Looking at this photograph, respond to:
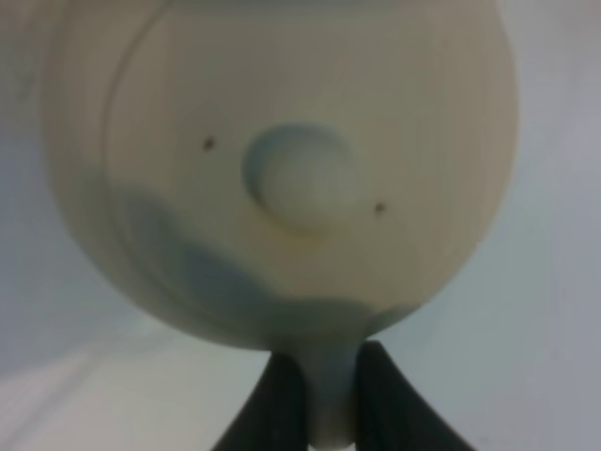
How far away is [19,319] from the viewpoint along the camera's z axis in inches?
6.04

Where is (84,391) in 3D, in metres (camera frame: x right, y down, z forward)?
(-0.068, 0.051, 0.181)

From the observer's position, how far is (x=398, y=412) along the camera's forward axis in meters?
0.088

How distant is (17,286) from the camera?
15.0 centimetres

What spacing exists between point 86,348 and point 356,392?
0.333 feet

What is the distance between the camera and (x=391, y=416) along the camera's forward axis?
0.087m

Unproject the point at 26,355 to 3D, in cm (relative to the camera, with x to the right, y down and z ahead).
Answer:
(-7.5, 3.5, 15.8)

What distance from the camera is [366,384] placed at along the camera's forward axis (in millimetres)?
98

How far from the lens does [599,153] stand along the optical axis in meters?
0.218

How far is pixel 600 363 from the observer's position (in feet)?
0.847

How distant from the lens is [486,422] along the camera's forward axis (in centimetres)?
26.4

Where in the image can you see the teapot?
(283,169)
